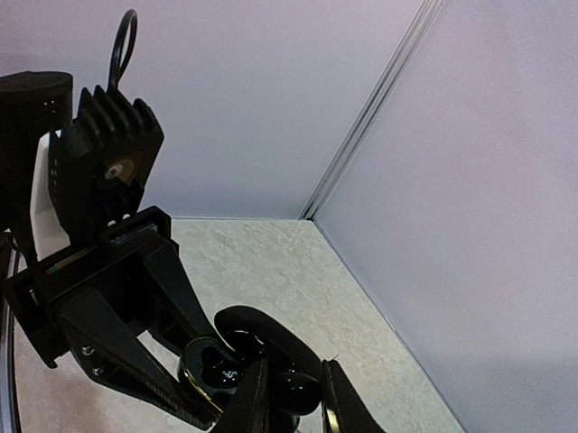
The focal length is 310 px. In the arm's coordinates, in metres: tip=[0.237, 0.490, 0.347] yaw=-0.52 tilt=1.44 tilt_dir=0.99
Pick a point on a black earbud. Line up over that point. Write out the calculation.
Black earbud: at (297, 391)
Where the gripper would land: (293, 373)
Gap right in the image ≈ 0.000 m
Gap up in the image ≈ -0.007 m
Image right, in the arm's axes = (cos(yaw), sin(yaw)) = (cos(-0.52), sin(-0.52)) = (0.868, -0.497)
Image up, in the arm's axes = (-sin(yaw), cos(yaw)) = (0.497, 0.868)
Move = gap right × image right + gap up × image up = 0.000 × (0.868, -0.497) + (-0.007) × (0.497, 0.868) = (-0.003, -0.006) m
Target = tip + move = (0.237, 0.490) + (-0.003, -0.006) = (0.234, 0.484) m
Length of the move = √((-0.003)² + (-0.006)²) = 0.007 m
Lined up before the move (within 0.02 m)? 0.007 < 0.02, so yes
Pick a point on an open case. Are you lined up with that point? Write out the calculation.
Open case: at (209, 370)
Where the gripper would land: (293, 373)
Gap right in the image ≈ -0.025 m
Gap up in the image ≈ 0.007 m
Image right, in the arm's axes = (cos(yaw), sin(yaw)) = (cos(-0.52), sin(-0.52)) = (0.868, -0.497)
Image up, in the arm's axes = (-sin(yaw), cos(yaw)) = (0.497, 0.868)
Move = gap right × image right + gap up × image up = -0.025 × (0.868, -0.497) + 0.007 × (0.497, 0.868) = (-0.018, 0.019) m
Target = tip + move = (0.237, 0.490) + (-0.018, 0.019) = (0.219, 0.509) m
Length of the move = √((-0.018)² + 0.019²) = 0.026 m
Lined up (within 0.02 m)? 0.026 ≥ 0.02, so no
